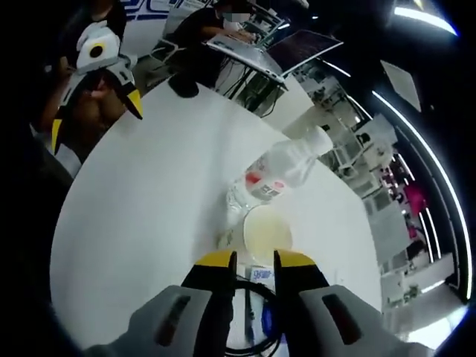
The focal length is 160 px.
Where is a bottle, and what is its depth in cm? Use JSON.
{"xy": [283, 167], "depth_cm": 17.6}
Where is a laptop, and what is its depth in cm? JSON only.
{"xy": [277, 61], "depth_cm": 44.2}
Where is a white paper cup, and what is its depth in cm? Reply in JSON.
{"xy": [263, 232], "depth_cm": 16.8}
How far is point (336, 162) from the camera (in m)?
2.495
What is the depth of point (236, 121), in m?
0.396
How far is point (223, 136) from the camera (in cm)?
33.4
